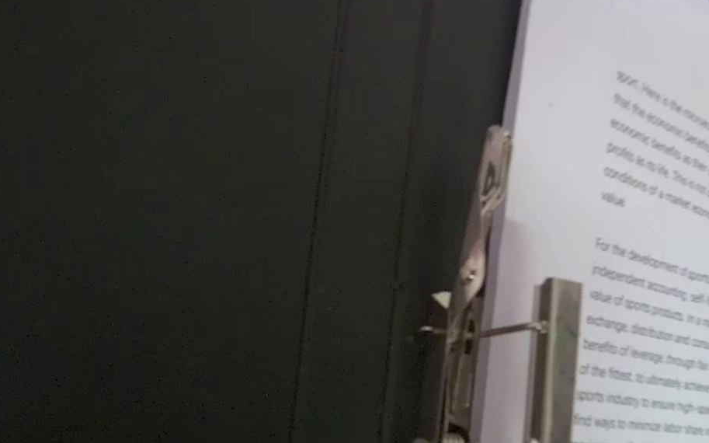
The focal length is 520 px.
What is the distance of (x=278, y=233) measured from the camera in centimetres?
10.8

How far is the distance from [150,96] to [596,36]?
0.110 meters

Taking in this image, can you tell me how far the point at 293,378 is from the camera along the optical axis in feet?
0.343

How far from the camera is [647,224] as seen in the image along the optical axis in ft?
0.456

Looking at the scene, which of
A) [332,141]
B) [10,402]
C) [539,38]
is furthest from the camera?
[539,38]

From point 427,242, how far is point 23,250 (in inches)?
2.84

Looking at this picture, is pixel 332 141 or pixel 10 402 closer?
pixel 10 402

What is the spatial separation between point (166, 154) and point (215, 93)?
1.4 cm

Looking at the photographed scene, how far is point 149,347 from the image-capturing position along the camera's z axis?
9.8cm

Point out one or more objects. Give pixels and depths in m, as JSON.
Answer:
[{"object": "printed sheet", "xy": [690, 340], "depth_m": 0.141}]

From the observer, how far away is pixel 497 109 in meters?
0.128

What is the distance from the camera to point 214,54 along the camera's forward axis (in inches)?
4.28

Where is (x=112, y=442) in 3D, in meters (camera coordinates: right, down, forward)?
(-0.041, 0.036, 0.094)

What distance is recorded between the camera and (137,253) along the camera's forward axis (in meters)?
0.100

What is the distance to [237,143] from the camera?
0.108 meters

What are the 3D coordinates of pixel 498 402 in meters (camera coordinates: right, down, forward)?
(0.034, 0.040, 0.116)

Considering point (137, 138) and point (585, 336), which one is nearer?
point (137, 138)

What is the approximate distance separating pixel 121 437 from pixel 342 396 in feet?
0.129
